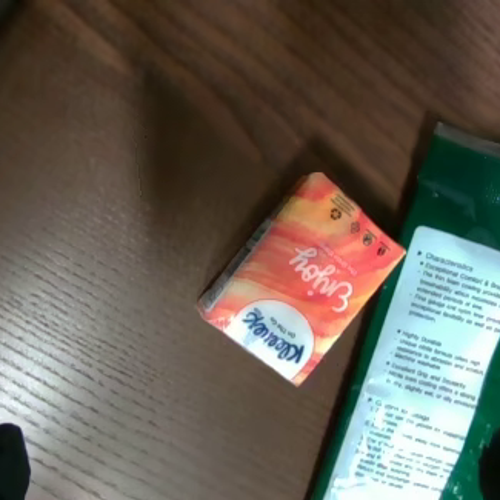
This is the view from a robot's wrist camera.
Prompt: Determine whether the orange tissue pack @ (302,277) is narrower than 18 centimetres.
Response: Yep.

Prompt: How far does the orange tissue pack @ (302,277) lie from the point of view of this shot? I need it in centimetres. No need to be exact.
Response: 20 centimetres.

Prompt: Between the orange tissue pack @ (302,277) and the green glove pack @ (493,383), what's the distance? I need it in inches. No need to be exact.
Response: 4 inches.

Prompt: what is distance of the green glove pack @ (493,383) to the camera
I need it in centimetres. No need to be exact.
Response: 22 centimetres.

